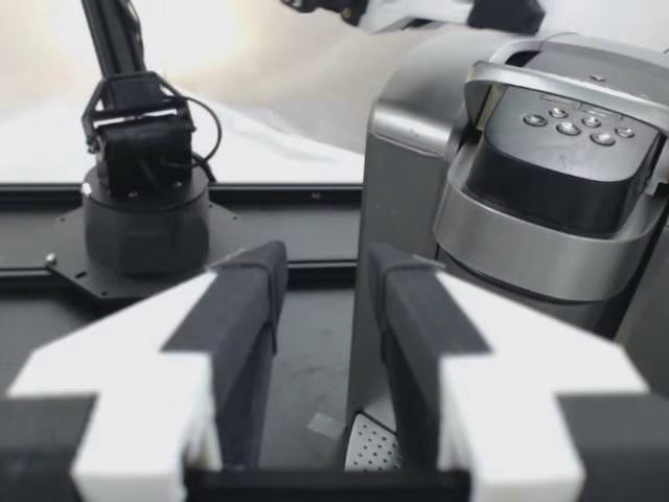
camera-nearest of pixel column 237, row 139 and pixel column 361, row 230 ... pixel column 361, row 230
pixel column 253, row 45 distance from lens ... 99.4 cm
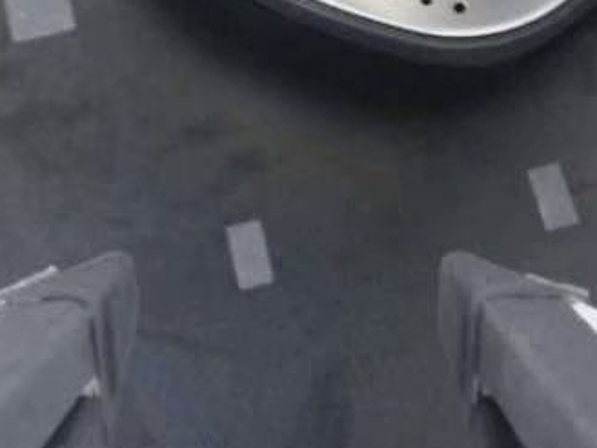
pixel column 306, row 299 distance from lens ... 32.6 cm
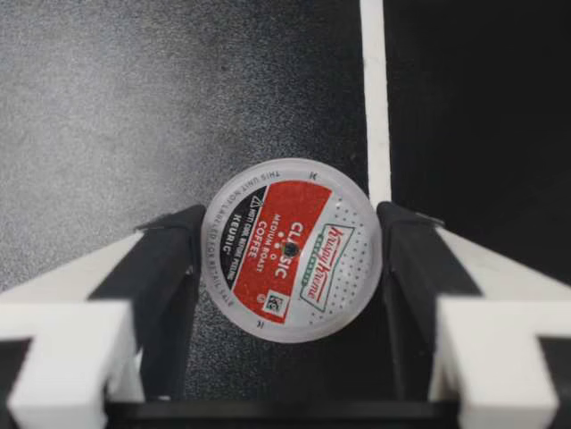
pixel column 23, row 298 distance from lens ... 7.3 cm
